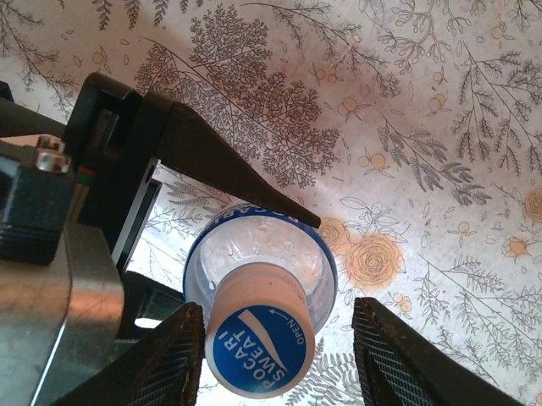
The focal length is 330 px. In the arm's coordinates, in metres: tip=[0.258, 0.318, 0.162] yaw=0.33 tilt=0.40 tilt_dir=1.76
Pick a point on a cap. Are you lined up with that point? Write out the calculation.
Cap: pixel (260, 334)
Spot straight below the gripper: (279, 316)
Gap right in the image ≈ -0.006 m
Gap up in the image ≈ -0.002 m
Image right, in the arm's axes = (cos(yaw), sin(yaw)) = (cos(0.33), sin(0.33)) = (0.946, 0.324)
Image up, in the arm's axes = (-sin(yaw), cos(yaw)) = (-0.324, 0.946)
Move = gap right · image right + gap up · image up = -0.006 · (0.946, 0.324) + (-0.002) · (-0.324, 0.946) = (-0.005, -0.004) m
New position = tip + move = (0.258, 0.318) + (-0.005, -0.004) = (0.253, 0.314) m
Length of the move = √((-0.005)² + (-0.004)²) = 0.006 m
Lined up (within 0.02 m)? 0.006 < 0.02, so yes
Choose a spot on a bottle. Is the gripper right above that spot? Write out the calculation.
Bottle: pixel (260, 270)
Spot straight below the gripper: (279, 316)
Gap right in the image ≈ -0.005 m
Gap up in the image ≈ 0.010 m
Image right, in the arm's axes = (cos(yaw), sin(yaw)) = (cos(0.33), sin(0.33)) = (0.946, 0.324)
Image up, in the arm's axes = (-sin(yaw), cos(yaw)) = (-0.324, 0.946)
Move = gap right · image right + gap up · image up = -0.005 · (0.946, 0.324) + 0.010 · (-0.324, 0.946) = (-0.008, 0.008) m
New position = tip + move = (0.258, 0.318) + (-0.008, 0.008) = (0.250, 0.326) m
Length of the move = √((-0.008)² + 0.008²) = 0.011 m
Lined up (within 0.02 m)? 0.011 < 0.02, so yes
